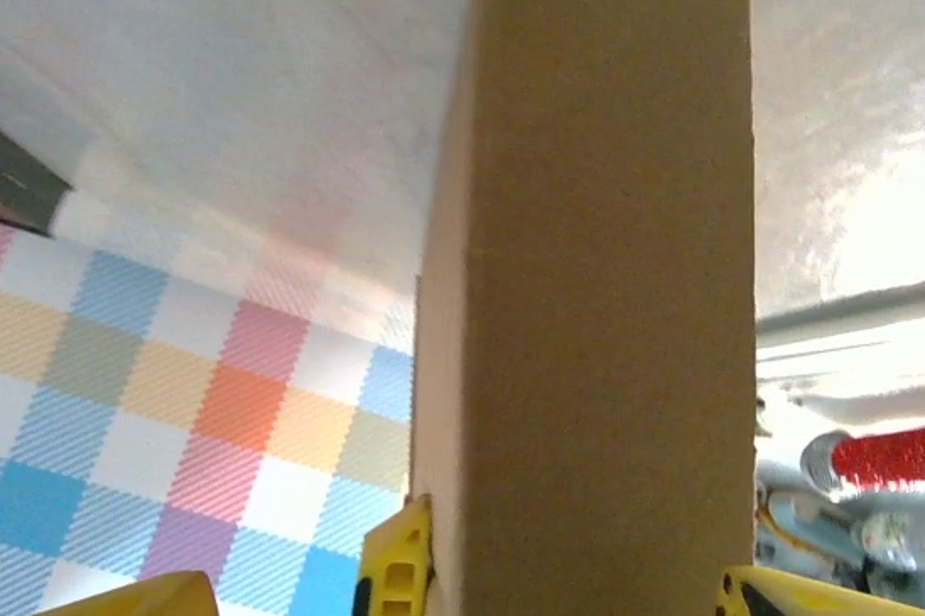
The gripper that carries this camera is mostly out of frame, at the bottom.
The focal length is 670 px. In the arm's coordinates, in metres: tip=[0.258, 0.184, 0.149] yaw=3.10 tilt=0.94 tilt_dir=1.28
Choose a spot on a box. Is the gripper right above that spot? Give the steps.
Box: at (595, 368)
Going straight down, the gripper lands: above the picture
Error right in the picture ≈ 0.012 m
Error up in the picture ≈ -0.023 m
Picture right, in the arm's axes = (cos(yaw), sin(yaw)) = (cos(3.10), sin(3.10)) = (-0.999, 0.042)
Picture up, in the arm's axes = (-sin(yaw), cos(yaw)) = (-0.042, -0.999)
Move = error right * picture right + error up * picture up = 0.012 * (-0.999, 0.042) + (-0.023) * (-0.042, -0.999) = (-0.011, 0.023) m
Goal = tip + move = (0.258, 0.184) + (-0.011, 0.023) = (0.247, 0.207) m
Distance to move = sqrt((-0.011)^2 + 0.023^2) = 0.025 m
Lined up (within 0.02 m)? 0.025 >= 0.02, so no
